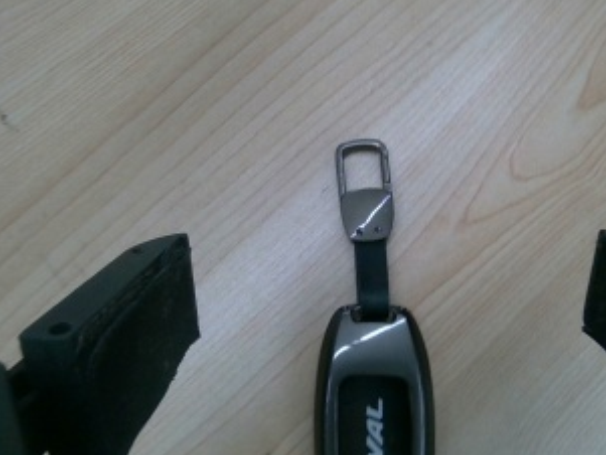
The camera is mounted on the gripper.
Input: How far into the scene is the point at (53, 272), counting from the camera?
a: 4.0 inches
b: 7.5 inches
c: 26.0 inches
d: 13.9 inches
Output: b
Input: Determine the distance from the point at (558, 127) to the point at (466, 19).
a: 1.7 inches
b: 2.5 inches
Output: b
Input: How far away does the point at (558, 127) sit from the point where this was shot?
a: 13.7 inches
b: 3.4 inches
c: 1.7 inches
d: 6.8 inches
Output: d
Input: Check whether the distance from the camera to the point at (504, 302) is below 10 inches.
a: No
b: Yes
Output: b
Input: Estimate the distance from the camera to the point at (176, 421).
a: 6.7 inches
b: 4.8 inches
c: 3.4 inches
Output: a
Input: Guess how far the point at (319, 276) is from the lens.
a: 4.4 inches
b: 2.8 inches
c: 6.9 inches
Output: c
